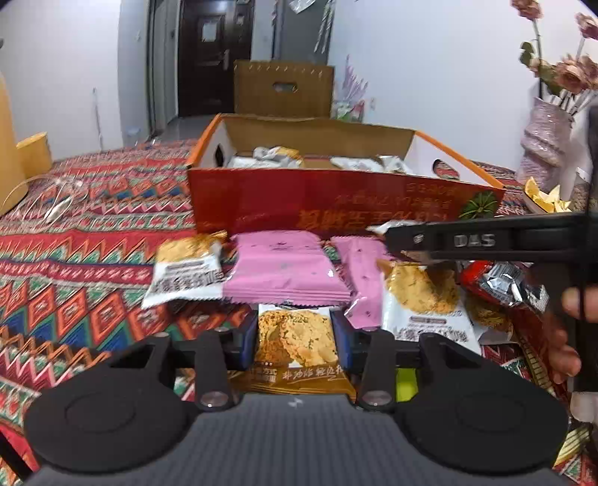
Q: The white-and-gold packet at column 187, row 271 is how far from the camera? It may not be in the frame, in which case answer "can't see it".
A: 6.7 inches
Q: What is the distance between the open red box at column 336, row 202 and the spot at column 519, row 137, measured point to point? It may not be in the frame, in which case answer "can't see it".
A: 33.9 inches
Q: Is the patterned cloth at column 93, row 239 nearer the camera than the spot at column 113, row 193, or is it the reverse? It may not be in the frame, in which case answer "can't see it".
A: The patterned cloth at column 93, row 239
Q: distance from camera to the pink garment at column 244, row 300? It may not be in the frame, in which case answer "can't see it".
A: can't see it
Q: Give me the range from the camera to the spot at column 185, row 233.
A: 9.6 inches
